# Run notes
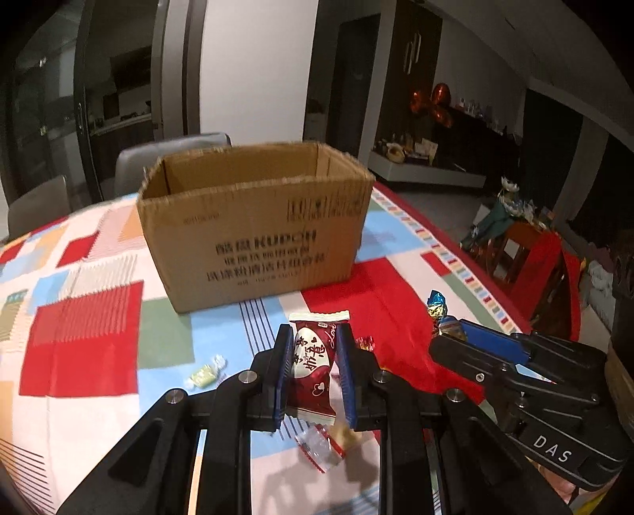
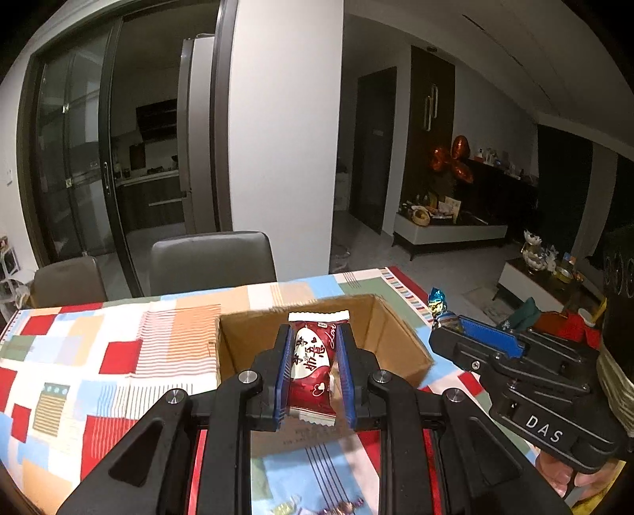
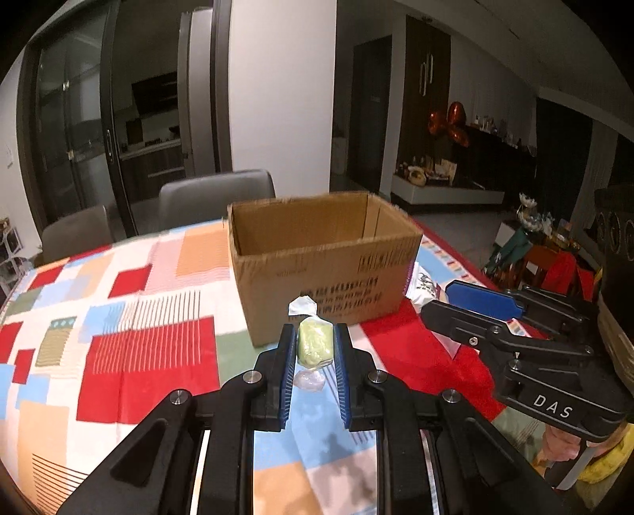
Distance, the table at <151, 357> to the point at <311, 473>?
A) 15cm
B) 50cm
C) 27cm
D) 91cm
C)

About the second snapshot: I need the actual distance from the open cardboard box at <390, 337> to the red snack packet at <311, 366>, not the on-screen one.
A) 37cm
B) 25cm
B)

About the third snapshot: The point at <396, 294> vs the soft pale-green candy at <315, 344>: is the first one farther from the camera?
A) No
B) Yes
B)

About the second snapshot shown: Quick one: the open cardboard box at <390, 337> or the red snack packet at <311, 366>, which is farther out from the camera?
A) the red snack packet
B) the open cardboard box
B)

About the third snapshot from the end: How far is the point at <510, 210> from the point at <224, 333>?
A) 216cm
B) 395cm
A)

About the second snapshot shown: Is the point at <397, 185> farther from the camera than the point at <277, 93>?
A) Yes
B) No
A)

